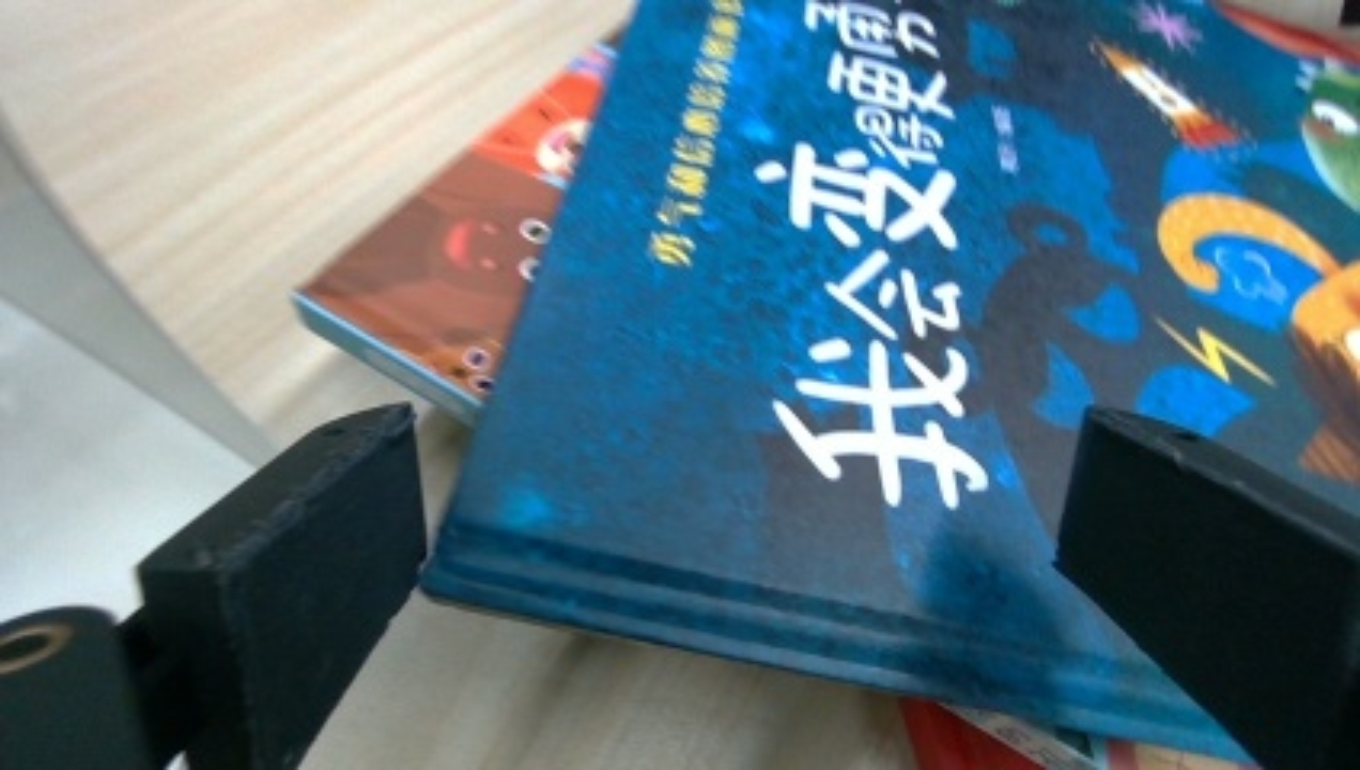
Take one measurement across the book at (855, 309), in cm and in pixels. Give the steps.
Actual size ≈ 15.0 cm
Edge pixels: (550, 247), (1345, 409)
Size in pixels = √((1345 - 550)² + (409 - 247)²) = 811 px
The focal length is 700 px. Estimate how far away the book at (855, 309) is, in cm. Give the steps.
Distance = focal length × actual size / size in pixels = 700 × 15.0 / 811 = 12.9 cm
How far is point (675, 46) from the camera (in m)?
0.160
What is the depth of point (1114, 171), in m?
0.158
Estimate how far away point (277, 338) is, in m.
0.159
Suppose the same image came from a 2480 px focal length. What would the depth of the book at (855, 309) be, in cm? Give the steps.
Distance = focal length × actual size / size in pixels = 2480 × 15.0 / 811 = 45.9 cm
